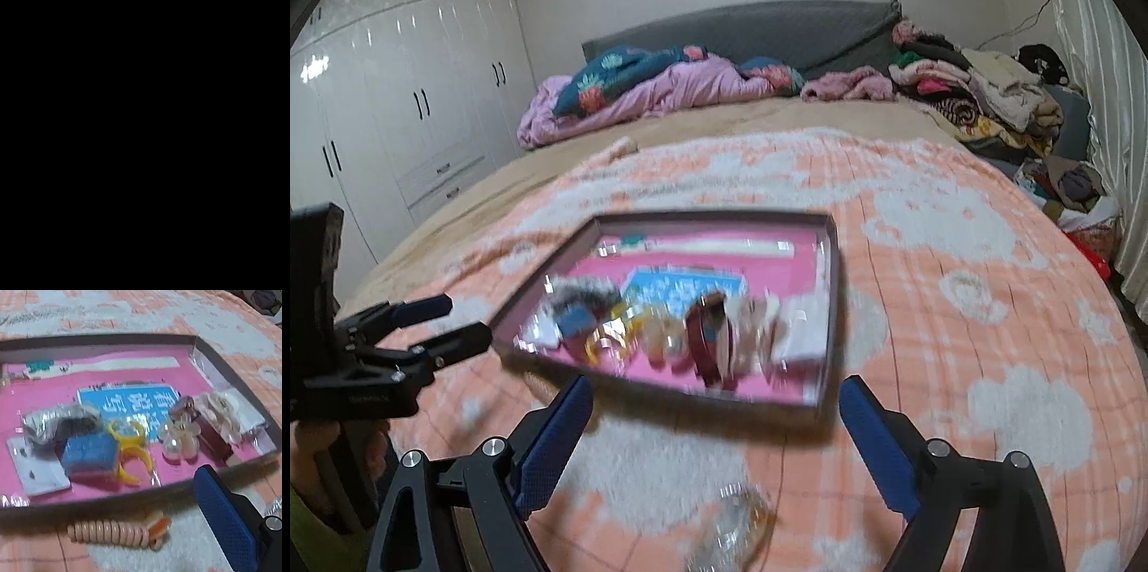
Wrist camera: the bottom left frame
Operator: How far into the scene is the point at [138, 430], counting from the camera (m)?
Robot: The depth is 0.258 m.
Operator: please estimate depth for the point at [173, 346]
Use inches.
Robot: 15.0 in or so.
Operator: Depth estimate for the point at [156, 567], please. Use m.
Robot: Maybe 0.189 m.
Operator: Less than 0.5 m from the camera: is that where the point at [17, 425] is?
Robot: yes
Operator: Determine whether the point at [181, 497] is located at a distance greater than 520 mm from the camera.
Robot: no
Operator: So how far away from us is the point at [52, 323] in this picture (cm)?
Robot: Estimated at 39.6 cm.
